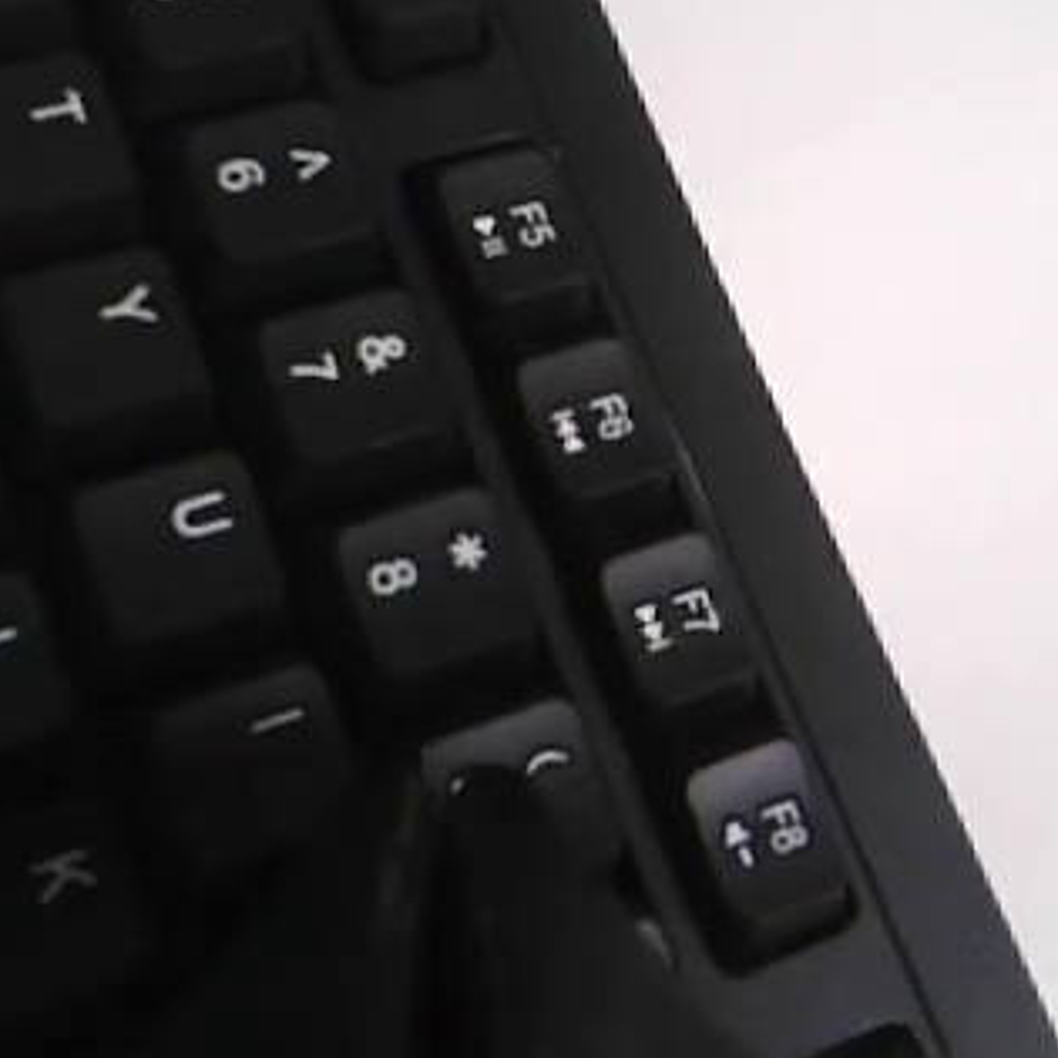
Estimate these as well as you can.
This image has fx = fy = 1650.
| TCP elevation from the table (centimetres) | 3.4 |
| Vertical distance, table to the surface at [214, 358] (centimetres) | 2.2 |
